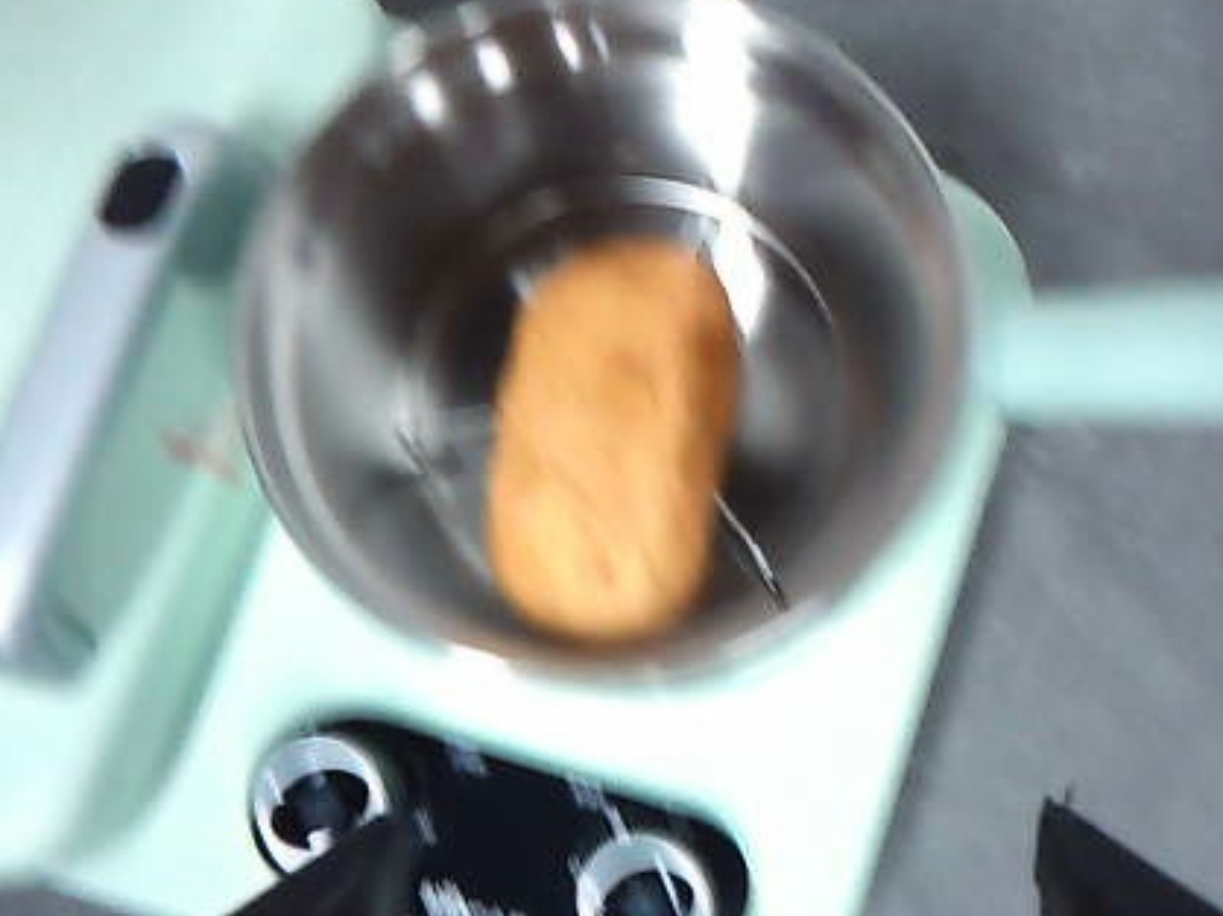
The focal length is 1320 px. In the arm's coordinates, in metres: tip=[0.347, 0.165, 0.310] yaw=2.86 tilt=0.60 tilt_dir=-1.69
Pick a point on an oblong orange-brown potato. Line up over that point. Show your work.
Oblong orange-brown potato: pixel (615, 396)
Going straight down, the gripper lands at: (801, 847)
Error right in the picture ≈ -0.035 m
Error up in the picture ≈ 0.092 m
Picture right, in the arm's axes = (cos(yaw), sin(yaw)) = (cos(2.86), sin(2.86)) = (-0.961, 0.278)
Picture up, in the arm's axes = (-sin(yaw), cos(yaw)) = (-0.278, -0.961)
Move = error right × picture right + error up × picture up = -0.035 × (-0.961, 0.278) + 0.092 × (-0.278, -0.961) = (0.008, -0.098) m
New position = tip + move = (0.347, 0.165) + (0.008, -0.098) = (0.355, 0.067) m
Distance to move = √(0.008² + (-0.098)²) = 0.098 m
Lined up to begin with (within 0.02 m)? 0.098 ≥ 0.02, so no
